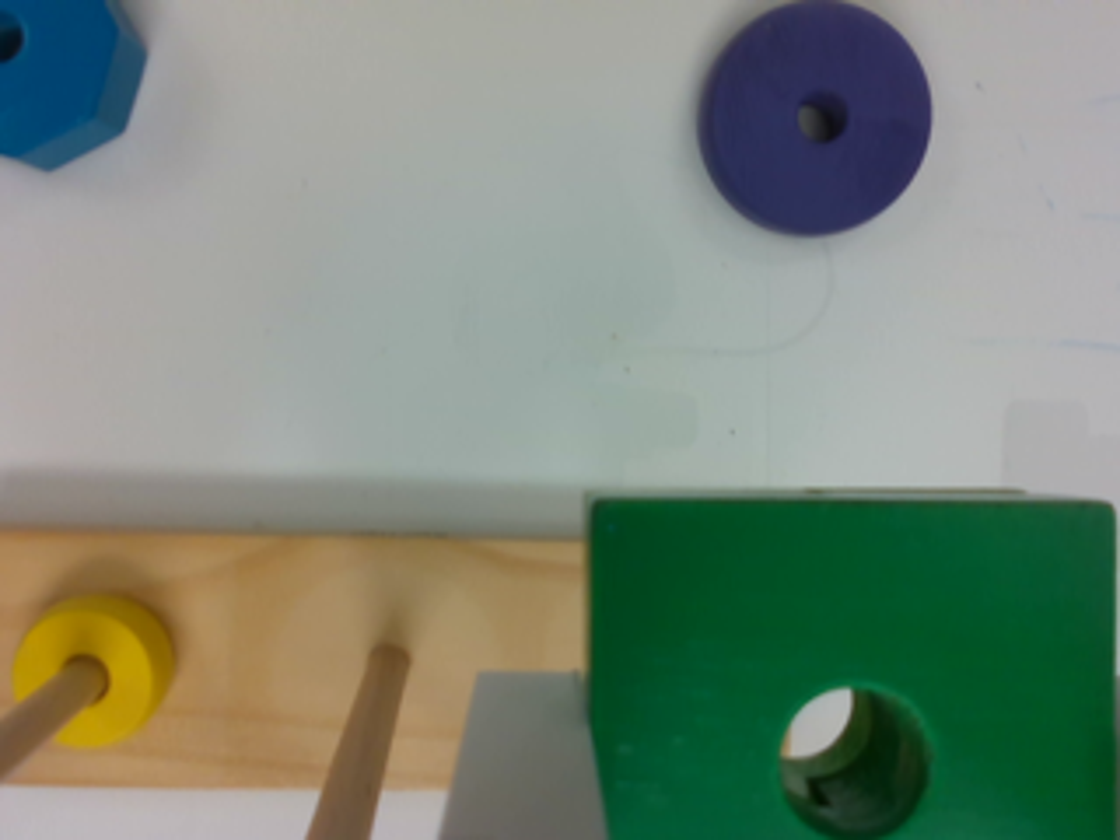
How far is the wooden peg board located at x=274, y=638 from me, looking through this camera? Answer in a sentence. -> As far as I can tell, the wooden peg board located at x=274, y=638 is 0.358 metres from the camera.
